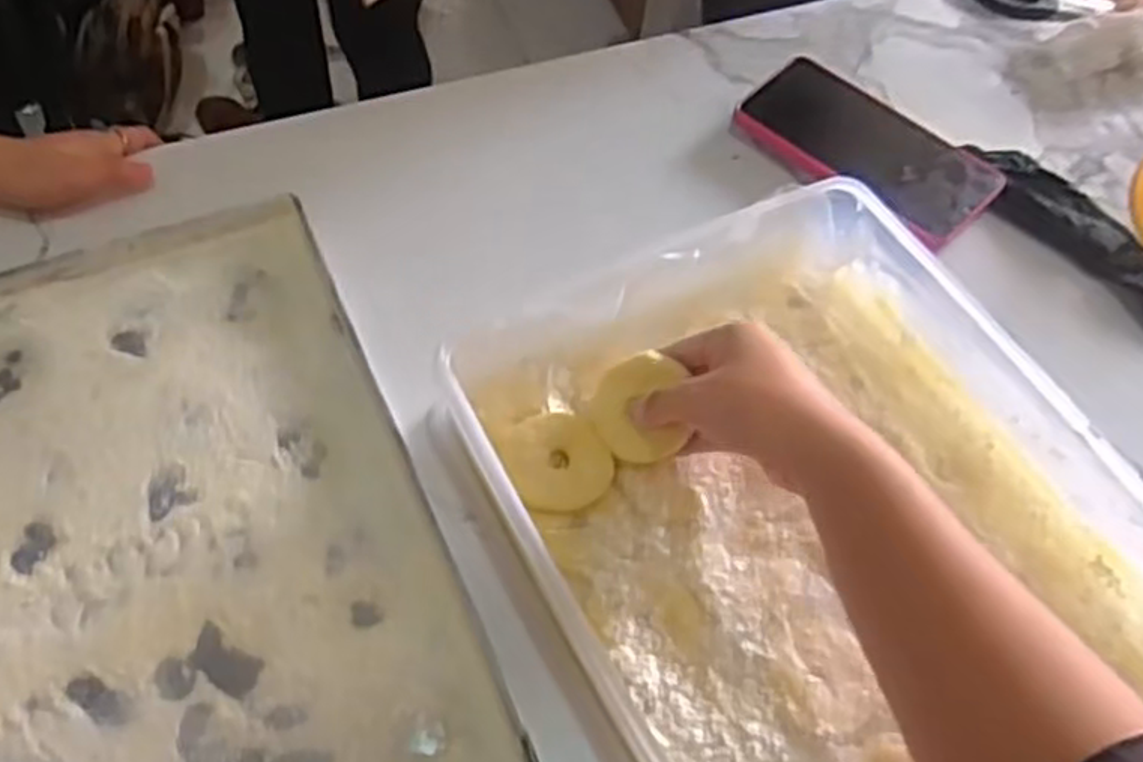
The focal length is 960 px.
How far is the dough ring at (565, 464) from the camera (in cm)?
53.5
